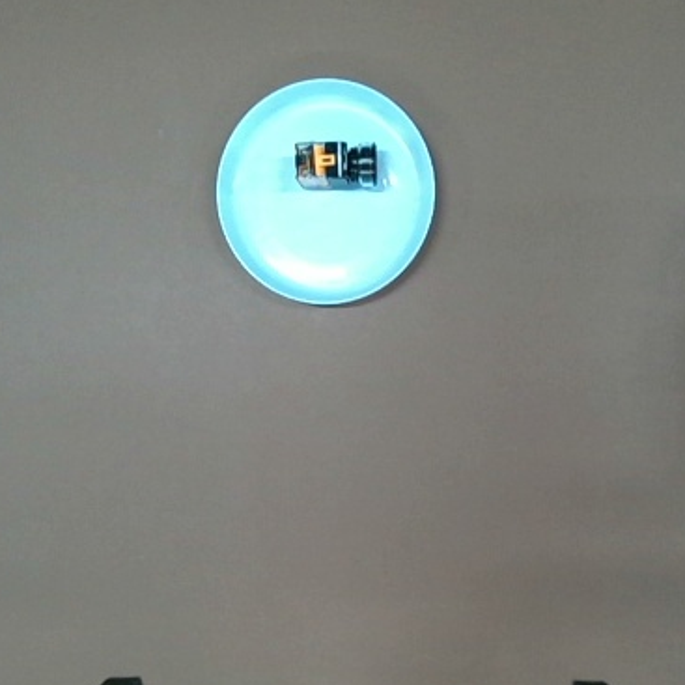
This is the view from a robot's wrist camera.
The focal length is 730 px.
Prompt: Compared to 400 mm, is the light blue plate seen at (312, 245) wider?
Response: Nope

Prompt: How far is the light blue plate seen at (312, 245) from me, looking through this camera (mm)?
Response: 624

